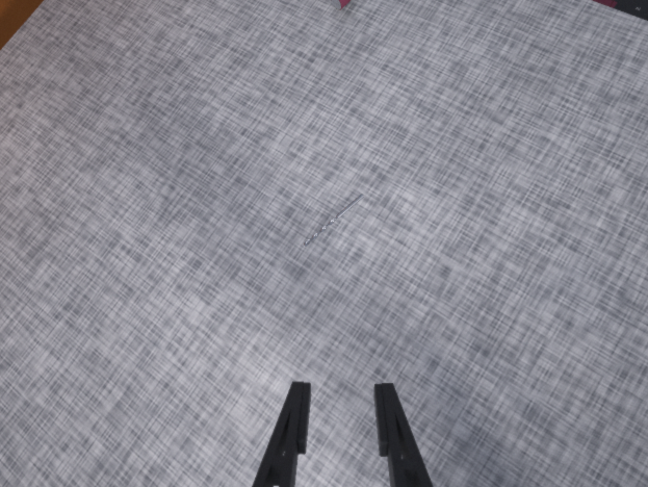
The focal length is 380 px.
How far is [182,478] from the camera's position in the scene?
0.880 feet

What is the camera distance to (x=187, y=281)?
303 millimetres

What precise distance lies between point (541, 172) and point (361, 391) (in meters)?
0.212

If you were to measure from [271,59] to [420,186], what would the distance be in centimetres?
18.0

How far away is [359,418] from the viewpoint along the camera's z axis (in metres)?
0.262

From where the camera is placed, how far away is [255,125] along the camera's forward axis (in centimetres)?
32.9

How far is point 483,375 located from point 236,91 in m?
0.307

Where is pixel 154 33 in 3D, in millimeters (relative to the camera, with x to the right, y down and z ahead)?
(-166, -206, 369)

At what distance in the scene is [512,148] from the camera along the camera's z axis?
0.294 m

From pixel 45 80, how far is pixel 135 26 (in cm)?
10.5

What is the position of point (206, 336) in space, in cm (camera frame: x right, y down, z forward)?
(-9.1, 7.2, 29.0)

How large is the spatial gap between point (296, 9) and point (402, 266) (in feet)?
0.854

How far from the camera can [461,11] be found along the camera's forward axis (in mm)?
329

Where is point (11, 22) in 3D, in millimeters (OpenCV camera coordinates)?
(-396, -280, 476)

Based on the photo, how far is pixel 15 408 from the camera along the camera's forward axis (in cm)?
29.7

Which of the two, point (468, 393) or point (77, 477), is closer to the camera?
point (468, 393)

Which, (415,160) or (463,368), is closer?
(463,368)

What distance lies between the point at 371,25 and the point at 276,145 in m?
0.140

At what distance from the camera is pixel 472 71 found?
31.4cm

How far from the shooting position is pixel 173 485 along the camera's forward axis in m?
0.268
